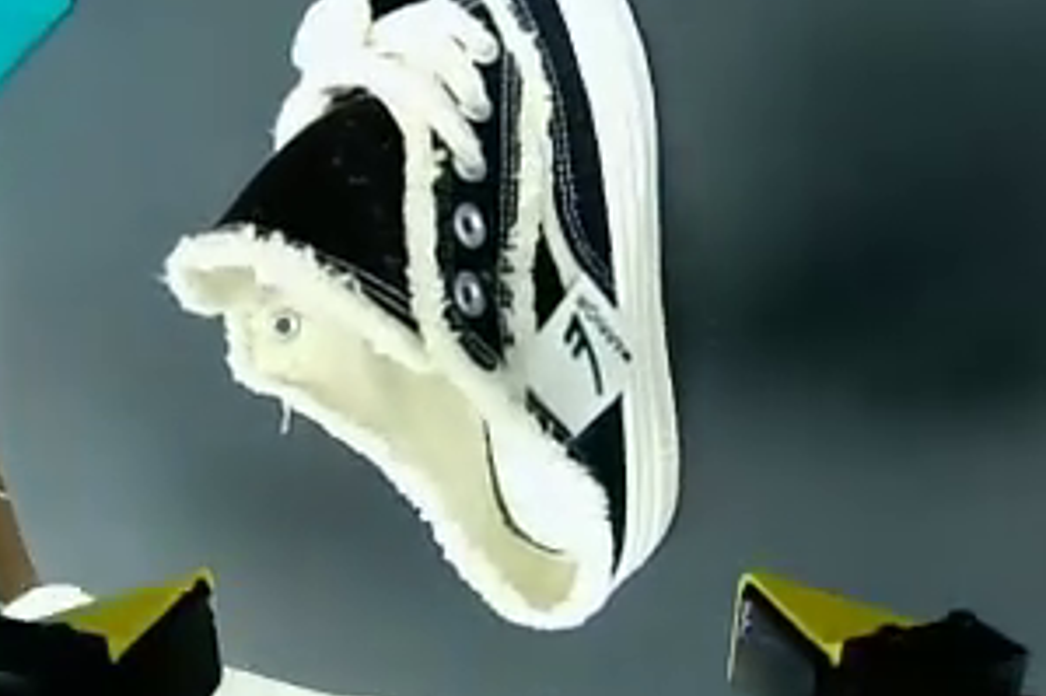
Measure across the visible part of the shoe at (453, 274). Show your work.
Actual span ≈ 15.2 cm
Endpoints: (320, 424), (644, 61)
Span in the image = √((644 - 320)² + (424 - 61)²) = 487 px
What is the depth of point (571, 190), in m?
0.207
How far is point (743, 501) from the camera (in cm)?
23.5
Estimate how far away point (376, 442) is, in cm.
22.8
